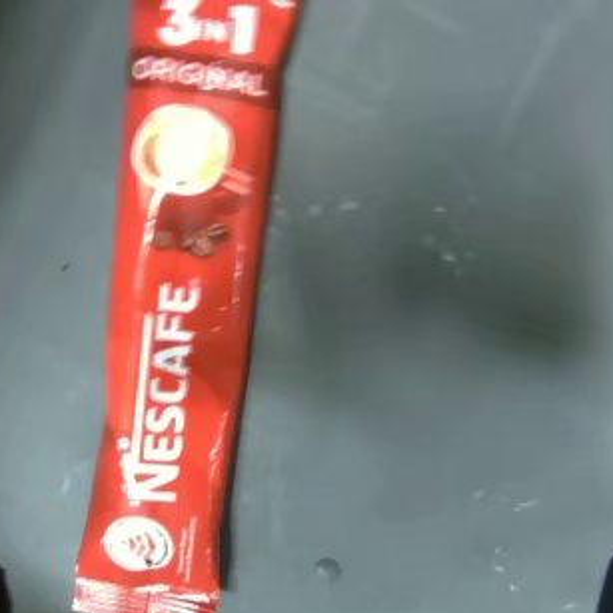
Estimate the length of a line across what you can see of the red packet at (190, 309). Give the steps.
Real size ≈ 2.9 cm
Edges: (111, 299), (249, 317)
Size in pixels = sqrt((249 - 111)^2 + (317 - 299)^2) = 139 px
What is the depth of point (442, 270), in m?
0.14
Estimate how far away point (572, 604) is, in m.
0.16
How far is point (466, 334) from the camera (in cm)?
14.4
